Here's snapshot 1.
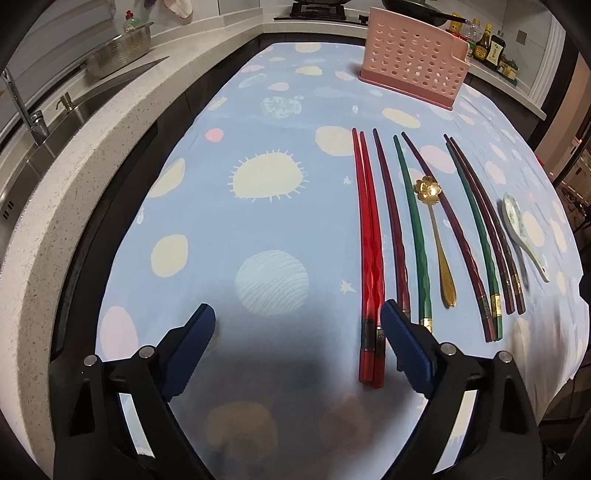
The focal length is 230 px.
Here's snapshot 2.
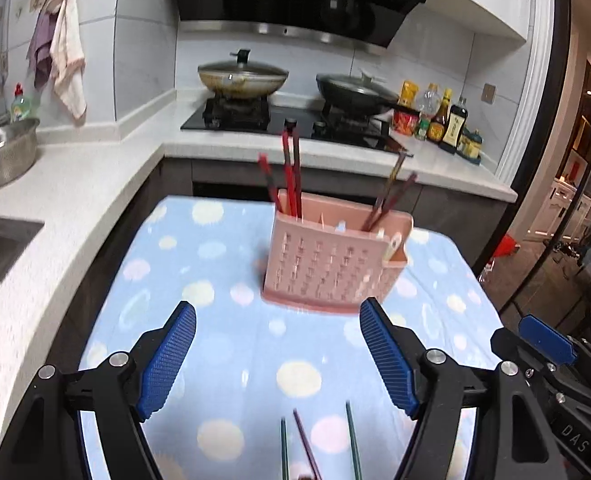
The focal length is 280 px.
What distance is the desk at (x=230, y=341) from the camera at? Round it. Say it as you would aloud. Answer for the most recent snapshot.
Thirty-two centimetres
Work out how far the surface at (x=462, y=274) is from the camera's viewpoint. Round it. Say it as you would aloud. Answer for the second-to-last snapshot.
Fifteen centimetres
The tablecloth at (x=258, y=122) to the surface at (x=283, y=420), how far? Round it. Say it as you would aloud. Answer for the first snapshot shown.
Twenty-seven centimetres
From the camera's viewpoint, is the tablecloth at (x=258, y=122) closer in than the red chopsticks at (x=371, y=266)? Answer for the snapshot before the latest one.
No
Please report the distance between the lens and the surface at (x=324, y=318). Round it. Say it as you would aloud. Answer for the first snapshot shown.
Thirteen centimetres
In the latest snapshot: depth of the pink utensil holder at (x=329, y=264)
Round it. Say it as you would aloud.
Thirty-four centimetres
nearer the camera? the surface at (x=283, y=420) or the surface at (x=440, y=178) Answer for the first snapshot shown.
The surface at (x=283, y=420)
